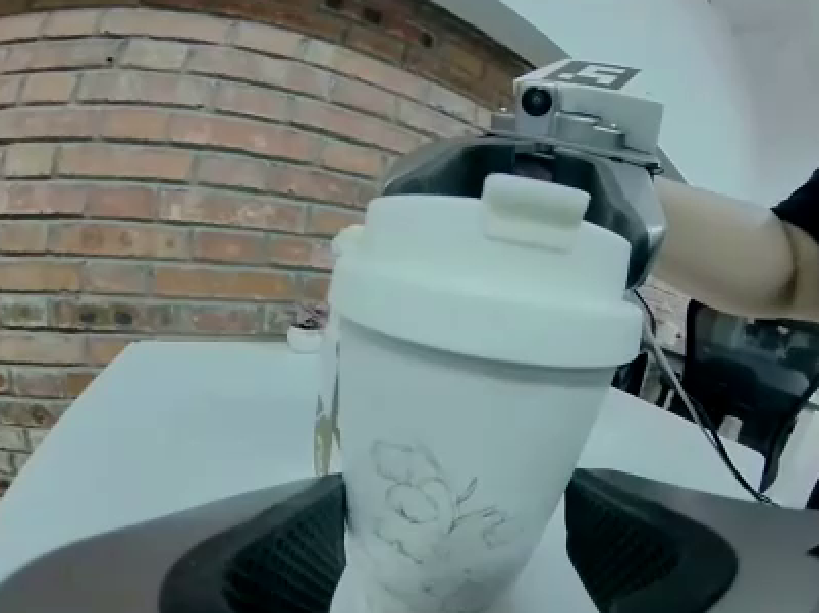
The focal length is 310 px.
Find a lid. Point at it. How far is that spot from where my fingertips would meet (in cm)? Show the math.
Where the fingertips would meet: pixel (472, 470), depth ≈ 11.0 cm
Lid: pixel (506, 277), depth ≈ 5.1 cm
Ahead = object depth - fingertip depth = 5.1 - 11.0 = -5.9 cm
Right of the fingertips ≈ 0.1 cm
Down from the fingertips ≈ -6.2 cm
Distance = sqrt(ahead^2 + right^2 + down^2) = sqrt((-5.9)^2 + 0.1^2 + (-6.2)^2) = 8.6 cm
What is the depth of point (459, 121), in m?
0.56
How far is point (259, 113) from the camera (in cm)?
37.5
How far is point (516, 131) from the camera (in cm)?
15.4
